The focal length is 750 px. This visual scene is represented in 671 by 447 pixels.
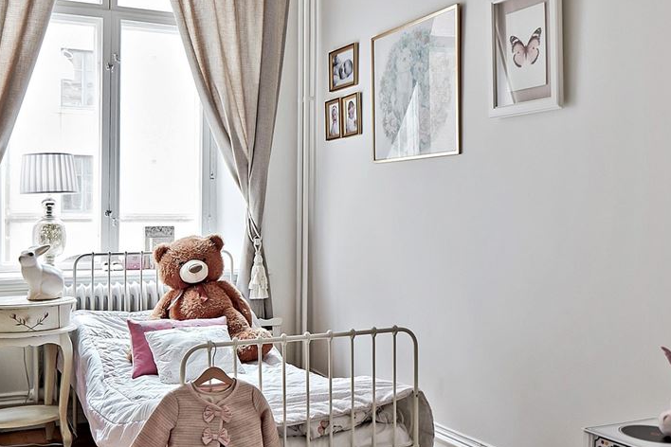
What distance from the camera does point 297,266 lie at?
465 cm

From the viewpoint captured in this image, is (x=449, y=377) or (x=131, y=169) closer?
(x=449, y=377)

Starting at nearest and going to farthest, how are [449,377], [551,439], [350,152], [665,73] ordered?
[665,73] → [551,439] → [449,377] → [350,152]

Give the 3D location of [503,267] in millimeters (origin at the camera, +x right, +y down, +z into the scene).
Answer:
(672, 176, 3047)

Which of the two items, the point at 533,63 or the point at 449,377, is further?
the point at 449,377

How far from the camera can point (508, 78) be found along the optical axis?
299 centimetres

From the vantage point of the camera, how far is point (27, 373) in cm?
393

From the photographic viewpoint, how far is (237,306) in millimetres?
3868

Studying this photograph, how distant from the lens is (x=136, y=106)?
4.38 meters

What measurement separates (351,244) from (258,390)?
1886 millimetres

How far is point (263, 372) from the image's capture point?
3273mm

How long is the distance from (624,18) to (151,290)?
283cm

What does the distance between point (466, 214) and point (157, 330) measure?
1481 mm

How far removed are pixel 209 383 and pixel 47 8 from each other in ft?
8.08

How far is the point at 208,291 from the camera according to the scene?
148 inches

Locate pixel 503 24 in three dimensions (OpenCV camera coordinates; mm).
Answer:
(666, -793, 3005)

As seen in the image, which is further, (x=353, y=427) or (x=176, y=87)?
(x=176, y=87)

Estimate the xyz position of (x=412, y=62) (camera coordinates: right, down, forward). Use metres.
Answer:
(0.37, -0.78, 3.61)

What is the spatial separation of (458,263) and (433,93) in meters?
0.79

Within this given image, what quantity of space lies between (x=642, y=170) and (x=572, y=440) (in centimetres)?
98

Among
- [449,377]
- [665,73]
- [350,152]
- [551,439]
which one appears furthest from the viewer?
[350,152]

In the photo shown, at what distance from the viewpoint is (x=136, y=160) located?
4.39 m

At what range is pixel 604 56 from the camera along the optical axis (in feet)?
8.53
